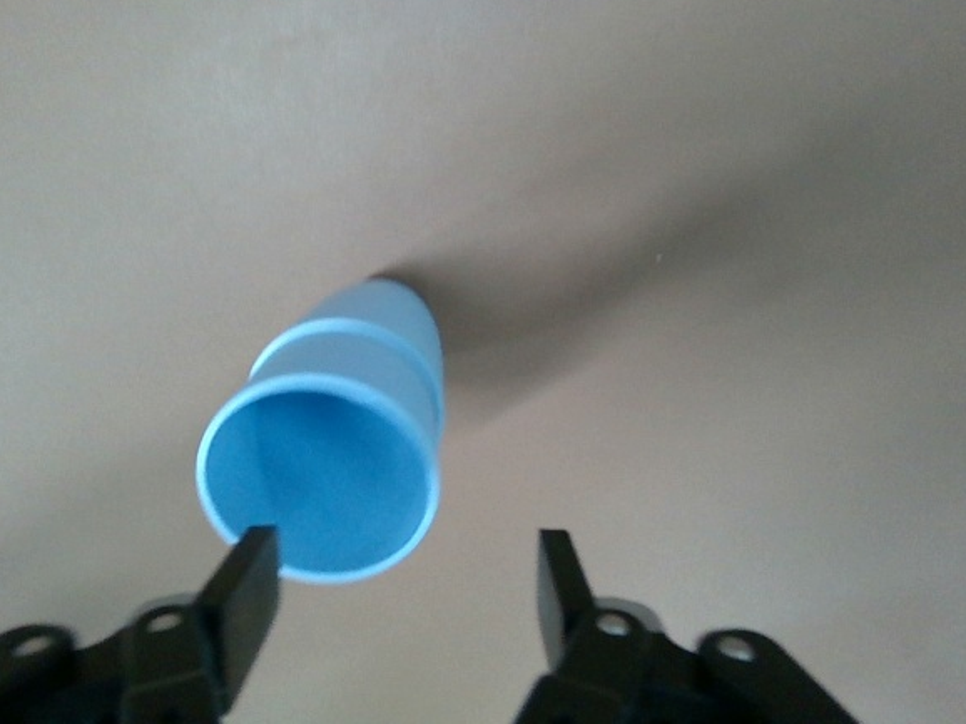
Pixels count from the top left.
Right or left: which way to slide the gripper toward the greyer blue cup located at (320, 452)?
Left.

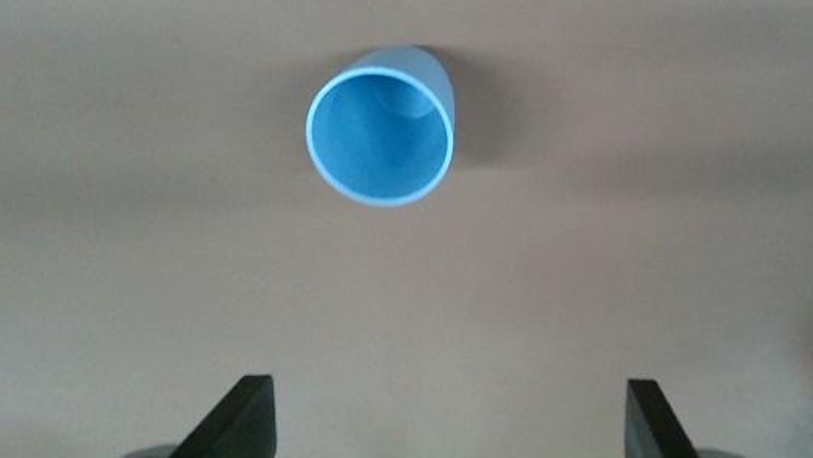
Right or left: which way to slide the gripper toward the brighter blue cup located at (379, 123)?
Left.

